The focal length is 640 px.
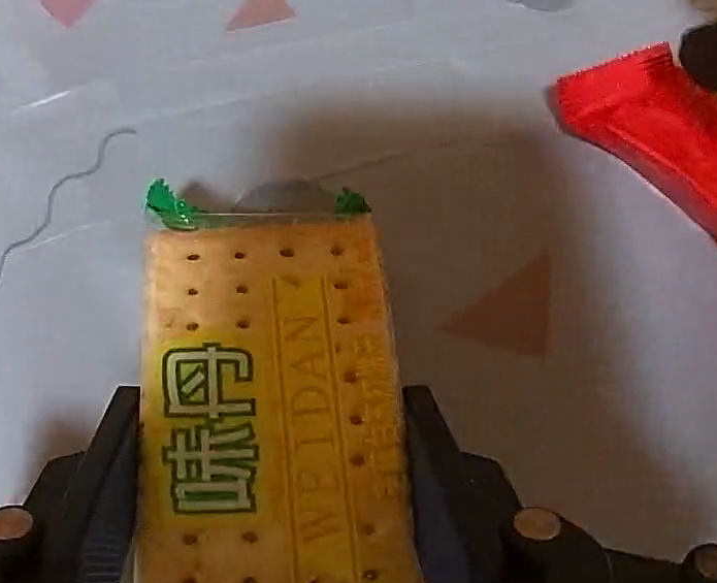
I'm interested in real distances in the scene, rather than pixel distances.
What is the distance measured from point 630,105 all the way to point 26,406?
0.597ft

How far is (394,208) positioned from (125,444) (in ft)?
0.296

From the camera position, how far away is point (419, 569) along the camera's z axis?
9.6 cm

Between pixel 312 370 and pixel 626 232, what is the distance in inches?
3.83

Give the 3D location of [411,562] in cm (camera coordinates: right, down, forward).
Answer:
(0.9, 4.4, 9.6)

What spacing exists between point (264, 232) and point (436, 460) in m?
0.059

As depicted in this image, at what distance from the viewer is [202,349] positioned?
112mm

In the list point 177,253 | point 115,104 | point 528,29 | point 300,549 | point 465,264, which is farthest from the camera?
point 528,29

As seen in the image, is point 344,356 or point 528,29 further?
point 528,29

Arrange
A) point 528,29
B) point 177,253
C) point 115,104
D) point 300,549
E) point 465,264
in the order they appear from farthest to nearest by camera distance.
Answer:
1. point 528,29
2. point 115,104
3. point 465,264
4. point 177,253
5. point 300,549

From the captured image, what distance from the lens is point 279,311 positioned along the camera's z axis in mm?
118

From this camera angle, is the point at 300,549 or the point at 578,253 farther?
the point at 578,253

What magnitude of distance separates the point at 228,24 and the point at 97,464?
15.7cm

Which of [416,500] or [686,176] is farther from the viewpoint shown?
[686,176]

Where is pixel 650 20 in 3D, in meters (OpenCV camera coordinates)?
(0.119, -0.102, 0.215)

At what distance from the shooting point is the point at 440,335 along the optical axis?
5.54 inches

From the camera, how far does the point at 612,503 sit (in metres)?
0.122

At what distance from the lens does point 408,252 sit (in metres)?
0.152

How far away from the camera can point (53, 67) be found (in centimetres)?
18.2

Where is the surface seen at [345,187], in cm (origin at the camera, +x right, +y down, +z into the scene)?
(-0.3, -2.6, 16.1)

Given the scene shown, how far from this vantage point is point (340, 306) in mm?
120

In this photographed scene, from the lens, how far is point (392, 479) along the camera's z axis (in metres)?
0.103
